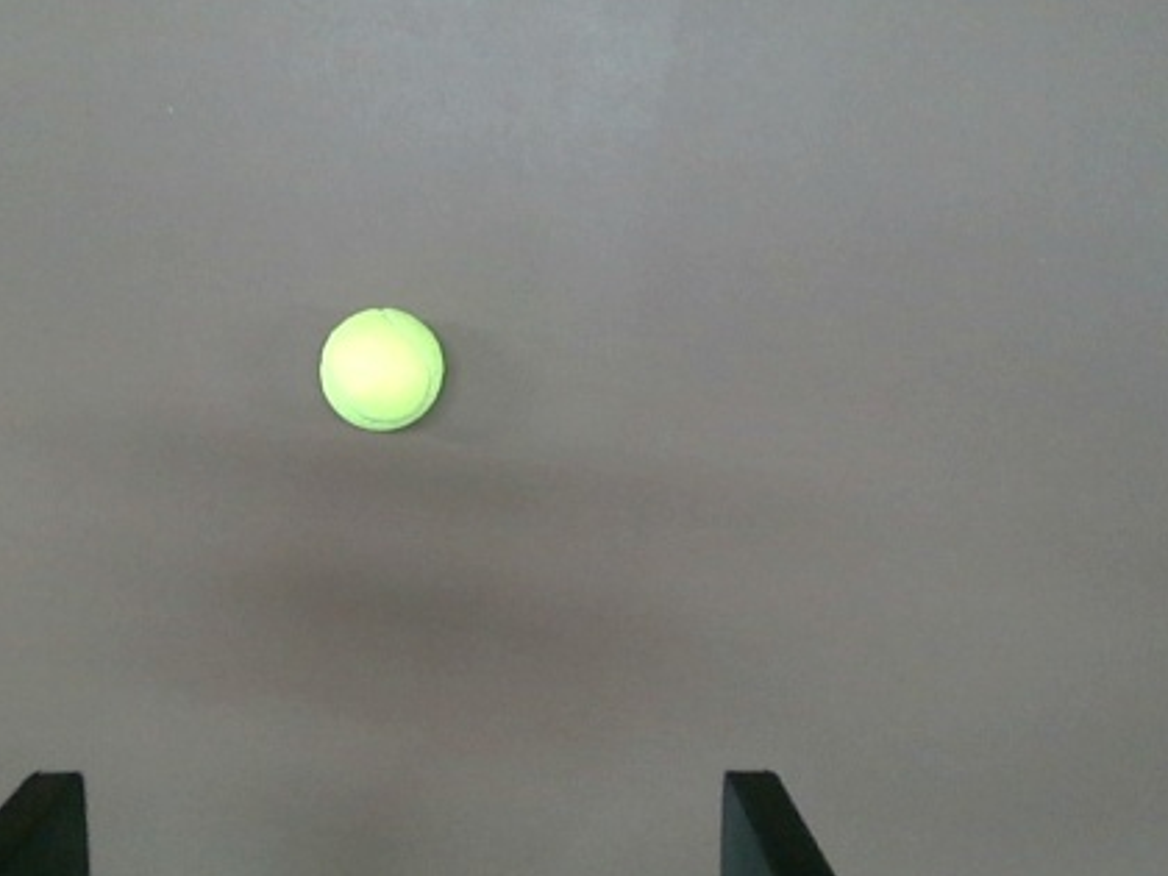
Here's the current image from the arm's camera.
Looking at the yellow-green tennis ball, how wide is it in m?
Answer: The breadth of the yellow-green tennis ball is about 0.065 meters.
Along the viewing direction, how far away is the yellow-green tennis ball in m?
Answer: The distance from the camera to the yellow-green tennis ball is 0.562 meters.
